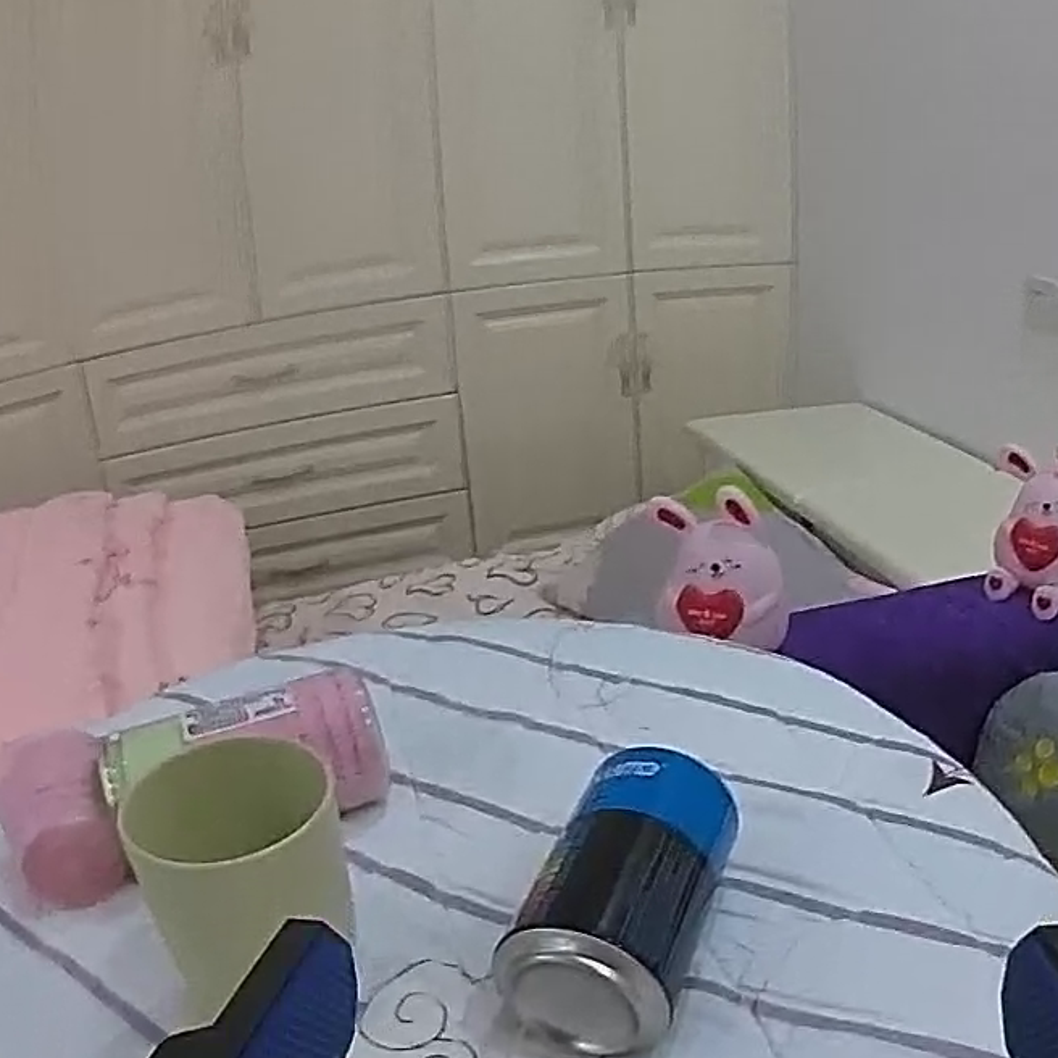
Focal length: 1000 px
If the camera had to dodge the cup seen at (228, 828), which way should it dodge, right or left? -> Right.
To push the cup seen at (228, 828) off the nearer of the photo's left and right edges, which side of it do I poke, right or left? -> Right.
